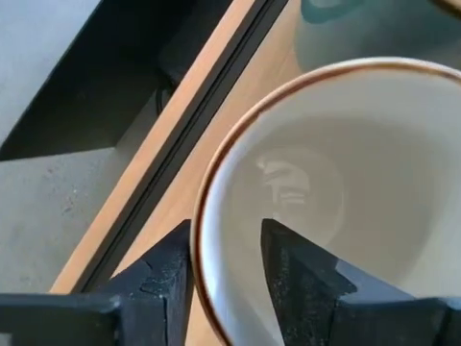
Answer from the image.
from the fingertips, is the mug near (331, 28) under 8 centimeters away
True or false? false
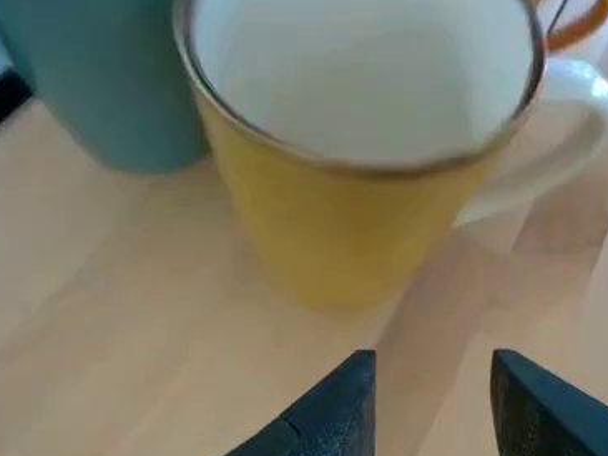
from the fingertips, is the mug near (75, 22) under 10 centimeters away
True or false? false
